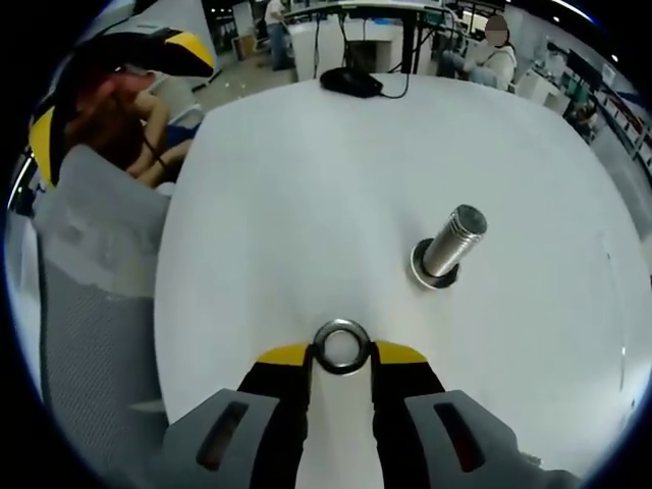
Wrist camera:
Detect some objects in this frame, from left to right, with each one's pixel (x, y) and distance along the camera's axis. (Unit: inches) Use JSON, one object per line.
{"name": "black computer mouse", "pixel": [346, 80], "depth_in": 10.1}
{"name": "silver metal bolt", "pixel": [434, 262], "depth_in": 4.6}

